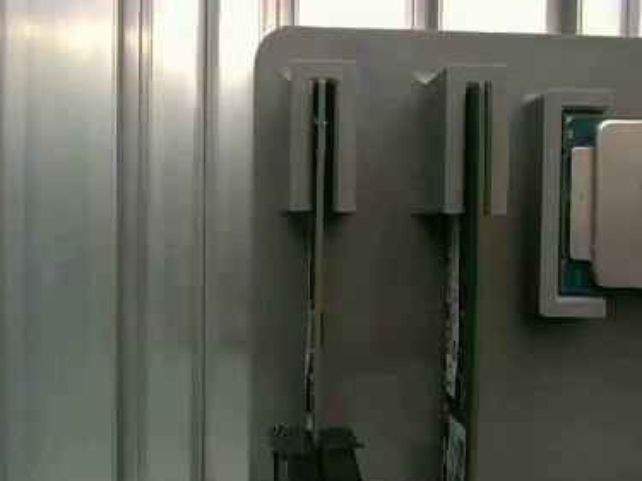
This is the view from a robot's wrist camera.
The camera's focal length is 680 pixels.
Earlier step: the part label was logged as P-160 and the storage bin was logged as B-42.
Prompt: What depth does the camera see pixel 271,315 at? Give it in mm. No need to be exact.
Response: 182

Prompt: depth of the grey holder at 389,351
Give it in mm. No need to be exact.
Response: 182

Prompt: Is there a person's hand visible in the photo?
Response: No, there is no person's hand in view.

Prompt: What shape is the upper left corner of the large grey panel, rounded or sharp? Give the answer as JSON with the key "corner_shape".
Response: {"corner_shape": "rounded"}

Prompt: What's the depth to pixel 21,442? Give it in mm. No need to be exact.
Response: 182

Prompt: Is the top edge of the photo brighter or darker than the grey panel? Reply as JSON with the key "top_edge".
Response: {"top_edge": "brighter"}

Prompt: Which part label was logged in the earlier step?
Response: The part label logged earlier was P-160.

